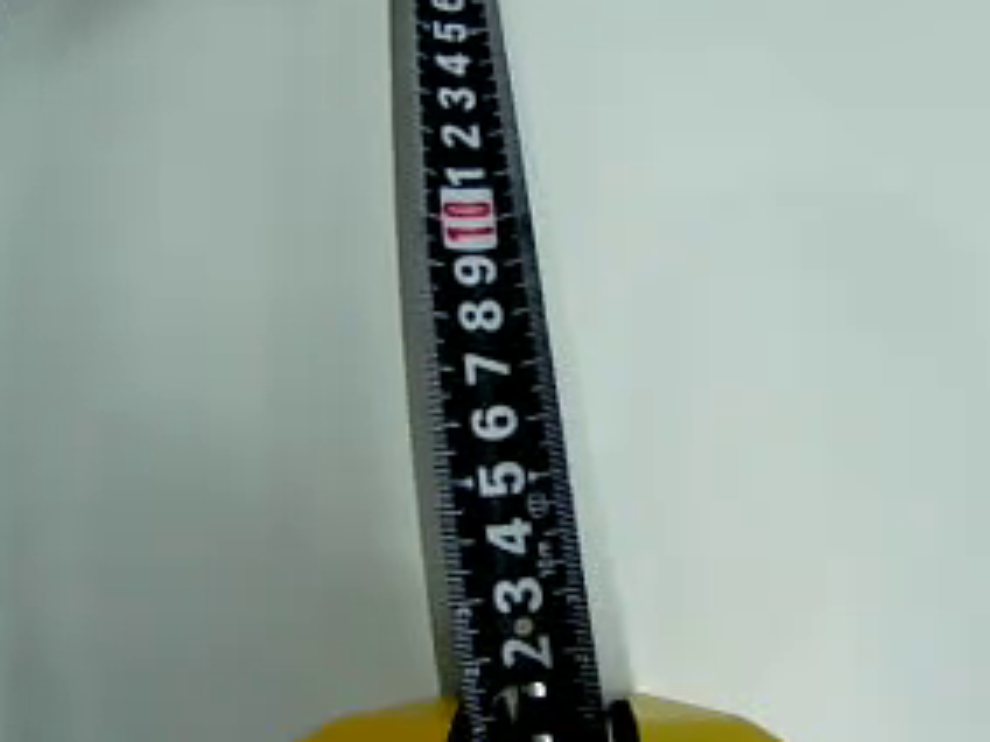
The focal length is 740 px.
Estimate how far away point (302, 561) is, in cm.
13.3
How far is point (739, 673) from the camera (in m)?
0.127
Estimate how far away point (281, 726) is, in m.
0.124
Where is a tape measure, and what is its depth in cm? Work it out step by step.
Position in the image: (484, 393)
Edges: (409, 323), (544, 303)
Size in pixels = sqrt((544 - 409)^2 + (323 - 303)^2) = 136 px
Real size: about 2.4 cm
Distance = focal length * real size / size in pixels = 740 * 2.4 / 136 = 13.1 cm
